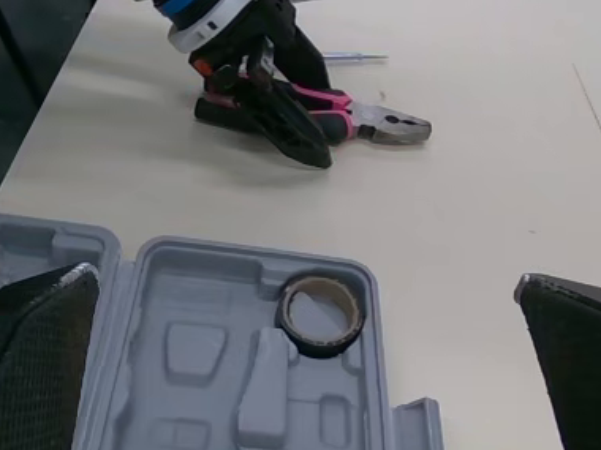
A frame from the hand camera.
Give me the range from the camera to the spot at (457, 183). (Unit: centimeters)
It's 40 centimeters away.

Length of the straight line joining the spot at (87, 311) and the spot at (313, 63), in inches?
The distance is about 13 inches.

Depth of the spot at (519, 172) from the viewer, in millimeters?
416 millimeters, roughly.

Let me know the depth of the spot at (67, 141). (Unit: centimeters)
Roughly 37 centimeters.

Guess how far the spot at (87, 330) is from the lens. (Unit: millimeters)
The camera is 95 millimeters from the spot at (87, 330).

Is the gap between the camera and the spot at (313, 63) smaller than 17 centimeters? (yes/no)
No.

